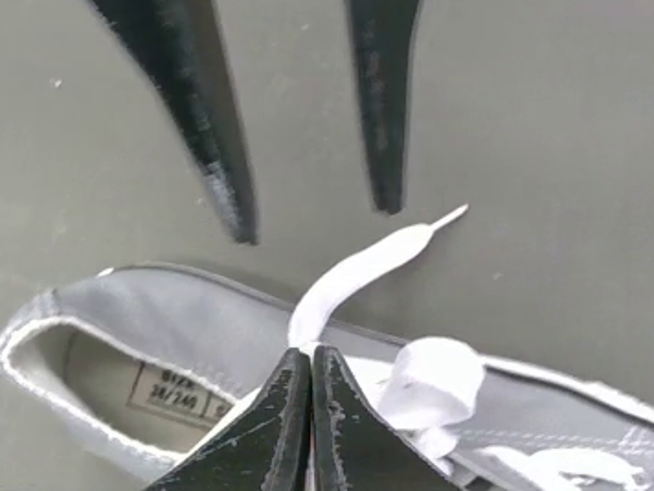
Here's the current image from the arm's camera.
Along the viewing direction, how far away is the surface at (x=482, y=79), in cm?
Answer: 28.7 cm
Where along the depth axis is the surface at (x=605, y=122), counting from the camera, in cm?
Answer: 28.5 cm
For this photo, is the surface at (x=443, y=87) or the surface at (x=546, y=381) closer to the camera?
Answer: the surface at (x=546, y=381)
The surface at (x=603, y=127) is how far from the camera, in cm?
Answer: 28.5 cm
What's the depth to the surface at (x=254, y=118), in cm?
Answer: 27.7 cm
